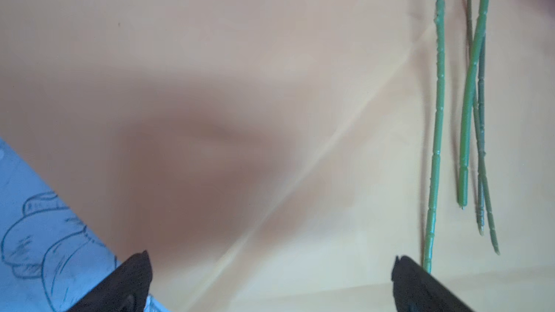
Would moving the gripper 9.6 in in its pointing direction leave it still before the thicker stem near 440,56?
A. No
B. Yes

A

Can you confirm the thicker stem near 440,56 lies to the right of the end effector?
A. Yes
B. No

A

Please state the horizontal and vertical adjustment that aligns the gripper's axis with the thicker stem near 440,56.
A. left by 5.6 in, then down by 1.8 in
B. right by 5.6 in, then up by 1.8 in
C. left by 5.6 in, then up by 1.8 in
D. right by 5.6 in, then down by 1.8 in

B

